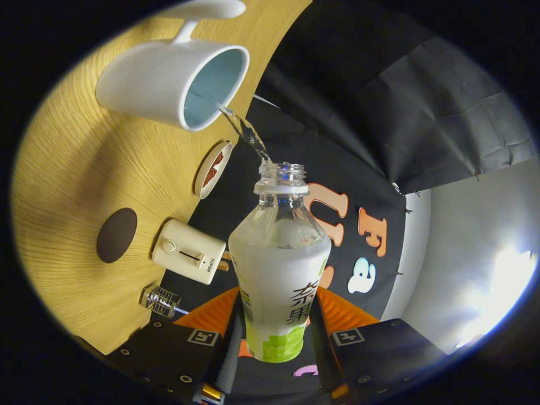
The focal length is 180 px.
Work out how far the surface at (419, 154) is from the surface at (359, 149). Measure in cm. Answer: Measured in 3D, the distance from the surface at (419, 154) to the surface at (359, 149) is 43.5 cm.
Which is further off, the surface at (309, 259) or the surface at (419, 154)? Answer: Depth comparison of the surface at (309, 259) and the surface at (419, 154): the farther is the surface at (419, 154).
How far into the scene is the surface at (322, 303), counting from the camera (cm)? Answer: The distance between the camera and the surface at (322, 303) comes out to 10.0 cm.
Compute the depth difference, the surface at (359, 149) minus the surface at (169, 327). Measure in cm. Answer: Behind the surface at (169, 327), at a greater camera distance, sits the surface at (359, 149), by 99.9 cm.
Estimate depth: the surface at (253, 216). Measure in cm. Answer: From where the picture was taken, the surface at (253, 216) is about 9.8 cm away.
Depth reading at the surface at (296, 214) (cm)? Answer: Relative to the camera, the surface at (296, 214) sits at a depth of 9.5 cm.
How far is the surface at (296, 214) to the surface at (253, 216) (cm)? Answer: The surface at (296, 214) and the surface at (253, 216) are 2.3 cm apart.
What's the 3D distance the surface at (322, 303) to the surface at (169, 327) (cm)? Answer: Going straight from the surface at (322, 303) to the surface at (169, 327) covers 9.4 cm.
